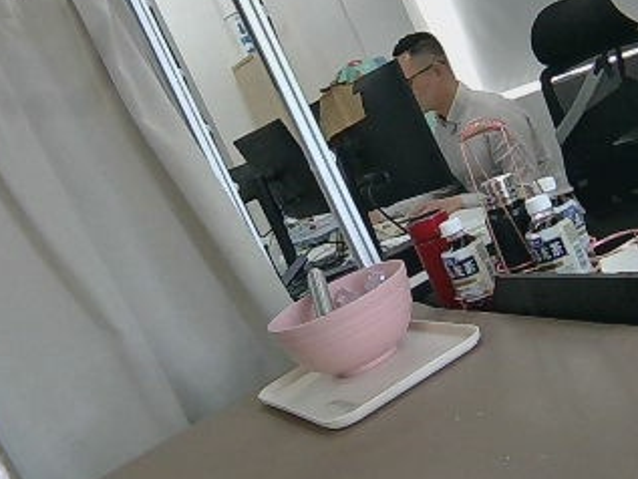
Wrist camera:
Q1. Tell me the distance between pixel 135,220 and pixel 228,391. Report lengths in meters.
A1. 0.37

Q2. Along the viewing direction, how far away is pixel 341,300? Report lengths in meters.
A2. 1.25

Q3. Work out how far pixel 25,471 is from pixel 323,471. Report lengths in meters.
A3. 0.90

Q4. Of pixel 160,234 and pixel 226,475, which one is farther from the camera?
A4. pixel 160,234

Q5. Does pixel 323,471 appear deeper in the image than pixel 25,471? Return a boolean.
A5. false

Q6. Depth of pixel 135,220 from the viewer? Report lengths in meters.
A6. 1.77

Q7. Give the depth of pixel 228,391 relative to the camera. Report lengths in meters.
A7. 1.78

